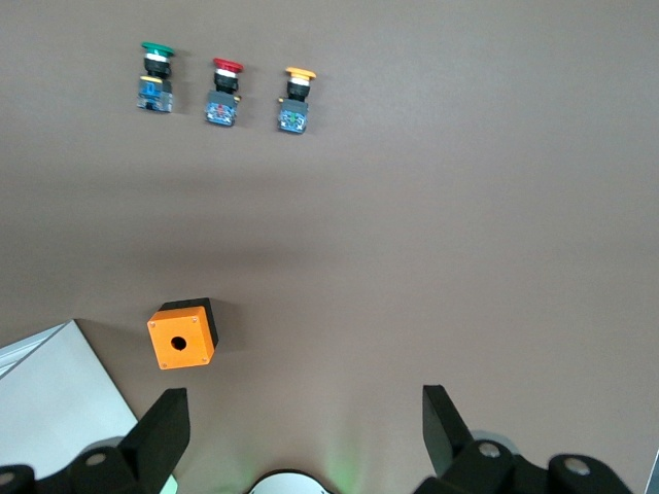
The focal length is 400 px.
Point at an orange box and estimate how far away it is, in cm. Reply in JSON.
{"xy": [181, 328], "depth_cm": 55.4}
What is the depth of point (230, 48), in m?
0.509
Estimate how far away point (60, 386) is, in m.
0.530
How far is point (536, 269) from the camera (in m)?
0.619
